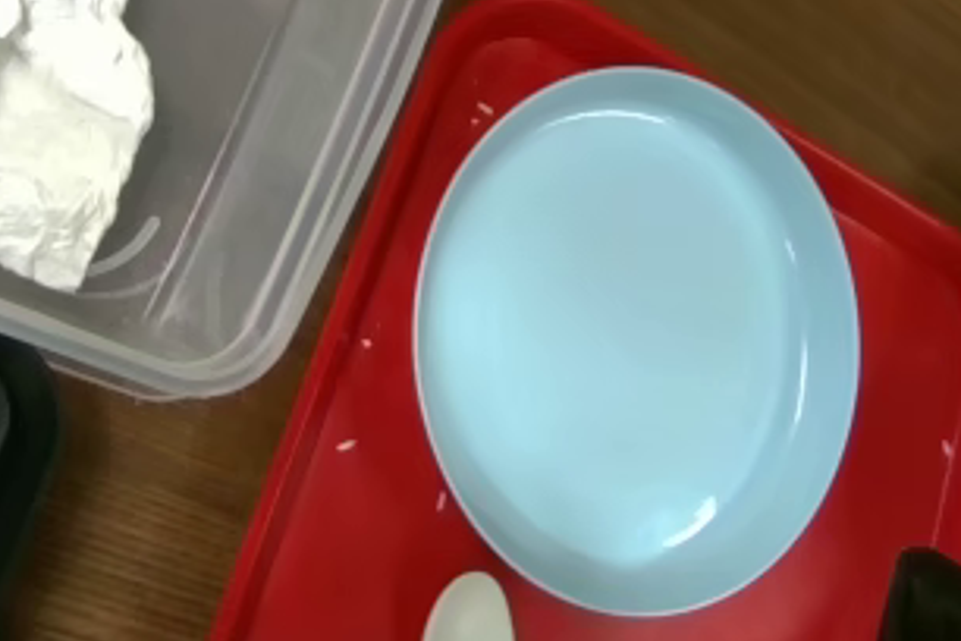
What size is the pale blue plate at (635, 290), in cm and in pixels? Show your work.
Actual size ≈ 18.6 cm
Edges: (637, 70), (637, 614)
Apparent size = 614 − 70 = 544 px
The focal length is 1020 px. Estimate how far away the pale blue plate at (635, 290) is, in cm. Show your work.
Depth = focal length × actual size / apparent size = 1020 × 18.6 / 544 = 34.9 cm
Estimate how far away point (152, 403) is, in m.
0.295
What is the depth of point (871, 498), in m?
0.407
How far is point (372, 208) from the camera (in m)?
0.322
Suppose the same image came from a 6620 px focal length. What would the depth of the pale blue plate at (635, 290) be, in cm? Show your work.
Depth = focal length × actual size / apparent size = 6620 × 18.6 / 544 = 226.3 cm
